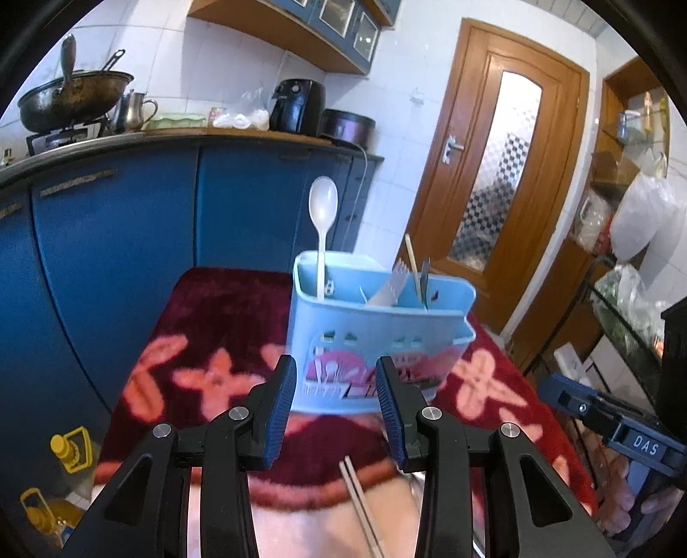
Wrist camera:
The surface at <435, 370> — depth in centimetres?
Approximately 26.2 centimeters

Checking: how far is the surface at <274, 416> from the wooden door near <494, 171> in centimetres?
Approximately 162.8 centimeters

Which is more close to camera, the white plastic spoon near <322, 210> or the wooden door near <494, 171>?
The white plastic spoon

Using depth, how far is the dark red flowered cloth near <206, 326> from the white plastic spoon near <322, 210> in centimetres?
Approximately 21.9 centimeters

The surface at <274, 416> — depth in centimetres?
Approximately 7.9 centimeters

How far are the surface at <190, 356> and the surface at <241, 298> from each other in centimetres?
Approximately 13.9 centimeters

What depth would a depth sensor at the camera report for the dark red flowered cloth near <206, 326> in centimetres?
Approximately 32.4 centimeters

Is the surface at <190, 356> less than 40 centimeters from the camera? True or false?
True

